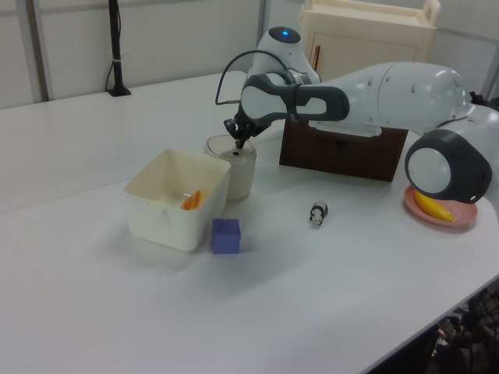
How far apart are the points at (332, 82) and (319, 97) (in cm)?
3.4
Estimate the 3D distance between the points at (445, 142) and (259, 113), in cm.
38.0
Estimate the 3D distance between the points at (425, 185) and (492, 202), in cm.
9.7
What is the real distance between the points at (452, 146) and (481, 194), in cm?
7.8
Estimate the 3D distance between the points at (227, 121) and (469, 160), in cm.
63.9
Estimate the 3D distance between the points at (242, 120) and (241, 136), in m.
0.06
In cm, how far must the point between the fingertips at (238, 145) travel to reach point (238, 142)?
2.4
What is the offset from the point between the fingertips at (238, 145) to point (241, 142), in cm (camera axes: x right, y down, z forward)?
0.7, -0.4, -2.4
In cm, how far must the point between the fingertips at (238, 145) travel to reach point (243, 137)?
4.8
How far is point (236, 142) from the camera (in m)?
1.23
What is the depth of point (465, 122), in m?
0.69
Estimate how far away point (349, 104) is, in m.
0.80
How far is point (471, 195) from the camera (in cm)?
65.8
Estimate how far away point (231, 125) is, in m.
1.16
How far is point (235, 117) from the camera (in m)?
1.16
